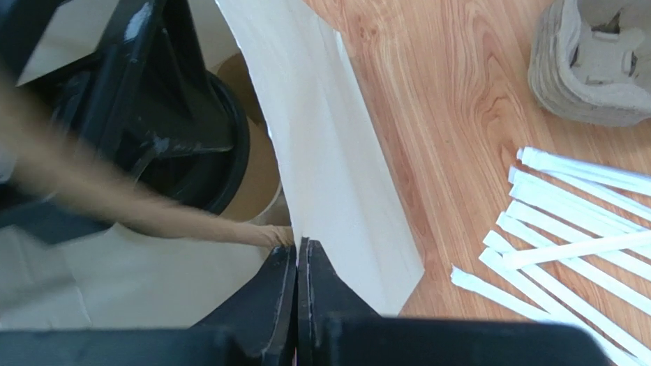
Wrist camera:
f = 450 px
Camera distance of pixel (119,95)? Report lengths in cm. 10.8 centimetres
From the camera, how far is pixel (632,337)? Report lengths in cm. 40.0 centimetres
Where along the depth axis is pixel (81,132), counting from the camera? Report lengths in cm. 9.9 centimetres
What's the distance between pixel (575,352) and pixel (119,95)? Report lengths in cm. 10.7 centimetres
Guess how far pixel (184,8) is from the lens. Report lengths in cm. 16.2 centimetres
